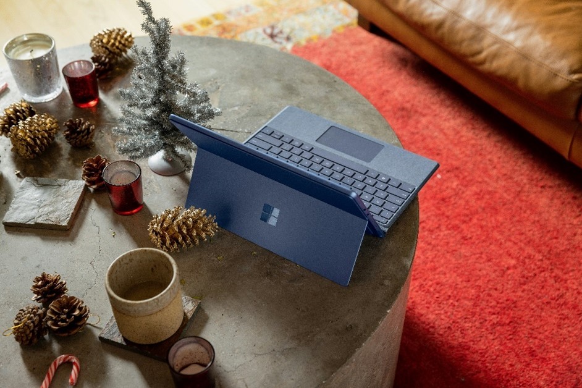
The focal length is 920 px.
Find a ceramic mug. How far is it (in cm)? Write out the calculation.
Position in the image: (146, 295)
Edge pixels: (137, 249), (154, 343)
Size in the image = sqrt((154 - 137)^2 + (343 - 249)^2) = 96 px
Actual size ≈ 11.7 cm
Depth = focal length * actual size / size in the image = 920 * 11.7 / 96 = 112.1 cm
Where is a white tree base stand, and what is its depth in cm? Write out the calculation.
Position in the image: (166, 164)
Edge pixels: (147, 164), (191, 160)
Size in the image = sqrt((191 - 147)^2 + (164 - 160)^2) = 44 px
Actual size ≈ 6.6 cm
Depth = focal length * actual size / size in the image = 920 * 6.6 / 44 = 138.0 cm
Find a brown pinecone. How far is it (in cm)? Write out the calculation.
Position in the image: (181, 228)
Edge pixels: (149, 233), (215, 222)
Size in the image = sqrt((215 - 149)^2 + (233 - 222)^2) = 67 px
Actual size ≈ 9.1 cm
Depth = focal length * actual size / size in the image = 920 * 9.1 / 67 = 125.0 cm
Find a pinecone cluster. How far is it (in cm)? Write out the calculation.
Position in the image: (51, 315)
Edge pixels: (14, 336), (75, 296)
Size in the image = sqrt((75 - 14)^2 + (336 - 296)^2) = 73 px
Actual size ≈ 9.1 cm
Depth = focal length * actual size / size in the image = 920 * 9.1 / 73 = 114.7 cm
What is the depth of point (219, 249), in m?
1.263
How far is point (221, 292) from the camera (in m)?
1.209
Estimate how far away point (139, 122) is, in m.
1.341
